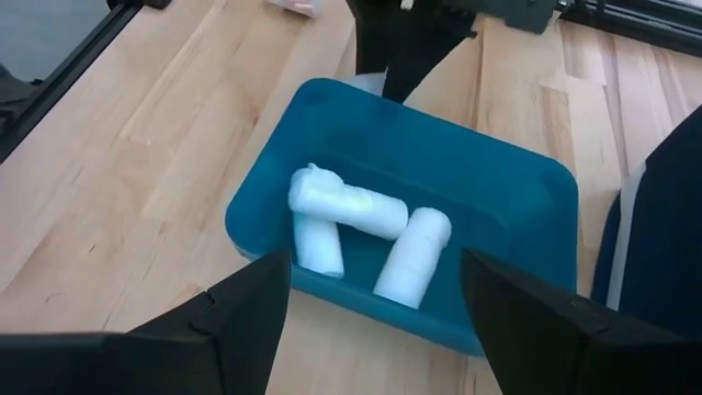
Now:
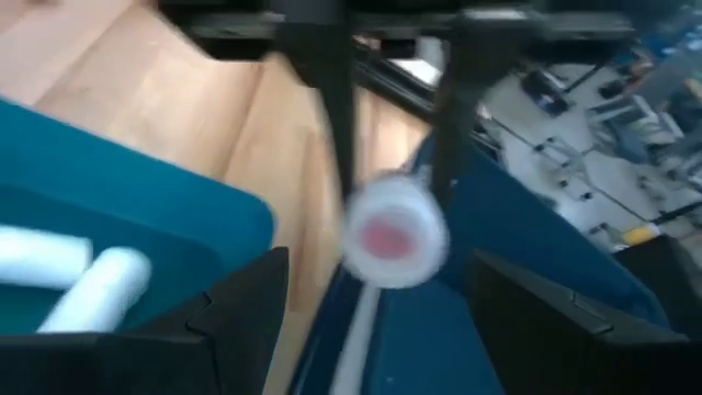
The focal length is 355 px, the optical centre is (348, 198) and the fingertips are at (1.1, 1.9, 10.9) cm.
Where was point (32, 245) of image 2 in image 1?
[374, 201]
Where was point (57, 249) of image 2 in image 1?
[390, 206]
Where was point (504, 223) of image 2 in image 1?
out of view
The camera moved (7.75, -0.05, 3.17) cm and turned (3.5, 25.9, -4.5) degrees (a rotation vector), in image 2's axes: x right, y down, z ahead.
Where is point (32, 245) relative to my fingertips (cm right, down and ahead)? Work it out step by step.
Same point in image 1: (374, 201)
Lens distortion: small
With the camera's turn undone = (374, 201) rotated by (-3.5, -25.9, 4.5) degrees = (205, 220)
Disparity in x = 205 - 32 = 173 px
Pixels from centre = 205 - 348 = -143 px
Depth = (focal length * move right - pixels from centre * move ahead) / disparity = (355 * 7.75 - (-143) * 3.17) / 173 = (2751.25 - (-453.31)) / 173 = 3204.56 / 173 = 18.5 cm
Right of the camera: about -16.7 cm
Down from the camera: about 2.5 cm
From the fingertips = (right, down, depth) - fingertips = (-16.7, 2.5, 18.5) - (1.1, 1.9, 10.9) = (-17.8, 0.6, 7.6) cm
If I closed now, would that point be between the fingertips? no
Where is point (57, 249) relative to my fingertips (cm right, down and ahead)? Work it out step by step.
Same point in image 1: (390, 206)
Lens distortion: small
With the camera's turn undone = (390, 206) rotated by (-3.5, -25.9, 4.5) degrees = (223, 226)
Disparity in x = 223 - 57 = 166 px
Pixels from centre = 223 - 348 = -125 px
Depth = (focal length * move right - pixels from centre * move ahead) / disparity = (355 * 7.75 - (-125) * 3.17) / 166 = (2751.25 - (-396.25)) / 166 = 3147.5 / 166 = 19.0 cm
Right of the camera: about -15.8 cm
Down from the camera: about 2.8 cm
From the fingertips = (right, down, depth) - fingertips = (-15.8, 2.8, 19.0) - (1.1, 1.9, 10.9) = (-16.9, 0.9, 8.1) cm
If I closed now, would that point be between the fingertips? no
